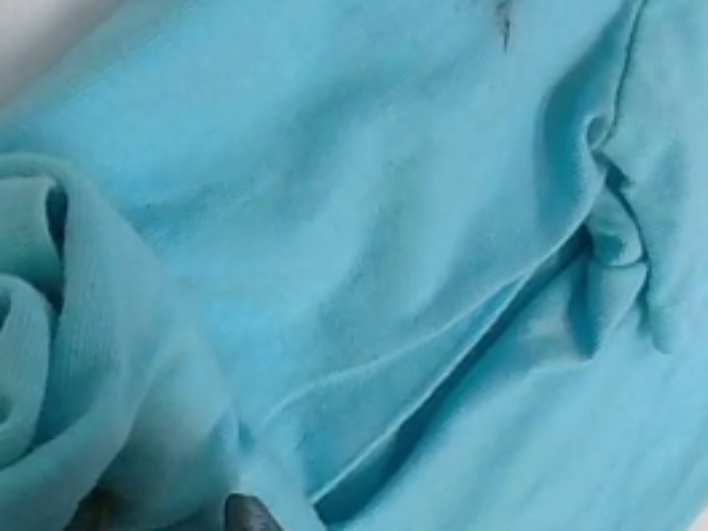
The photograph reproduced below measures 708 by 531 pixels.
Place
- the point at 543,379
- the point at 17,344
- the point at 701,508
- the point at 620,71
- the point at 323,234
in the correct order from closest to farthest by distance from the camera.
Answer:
the point at 17,344, the point at 323,234, the point at 620,71, the point at 543,379, the point at 701,508

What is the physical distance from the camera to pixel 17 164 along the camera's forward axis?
12.6 centimetres

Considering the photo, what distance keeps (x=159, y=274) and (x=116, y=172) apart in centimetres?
1.4

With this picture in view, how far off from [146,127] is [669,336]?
0.445 feet

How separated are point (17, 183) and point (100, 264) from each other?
0.044ft

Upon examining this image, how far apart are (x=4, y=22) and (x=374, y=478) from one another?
102 millimetres

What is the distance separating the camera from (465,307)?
7.16 inches

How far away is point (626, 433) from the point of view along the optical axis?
0.24 meters

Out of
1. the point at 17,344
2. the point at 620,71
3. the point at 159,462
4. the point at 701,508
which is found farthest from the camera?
the point at 701,508

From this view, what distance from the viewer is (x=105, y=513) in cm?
13.8

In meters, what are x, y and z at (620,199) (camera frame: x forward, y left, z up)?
(0.198, -0.045, 0.012)

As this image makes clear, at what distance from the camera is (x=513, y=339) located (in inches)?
7.91

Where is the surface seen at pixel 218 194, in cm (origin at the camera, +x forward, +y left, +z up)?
(15.0, 1.9, 1.1)

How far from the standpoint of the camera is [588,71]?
0.18m

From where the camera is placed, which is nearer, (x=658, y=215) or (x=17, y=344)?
(x=17, y=344)

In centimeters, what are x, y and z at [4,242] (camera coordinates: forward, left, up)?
(12.2, 4.1, 0.4)

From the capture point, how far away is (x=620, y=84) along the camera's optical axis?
18.5cm

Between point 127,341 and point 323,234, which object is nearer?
point 127,341

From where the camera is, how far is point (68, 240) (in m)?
0.13

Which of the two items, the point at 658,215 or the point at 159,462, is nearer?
the point at 159,462

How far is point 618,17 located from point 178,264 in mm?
83

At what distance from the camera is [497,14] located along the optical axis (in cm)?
16.9
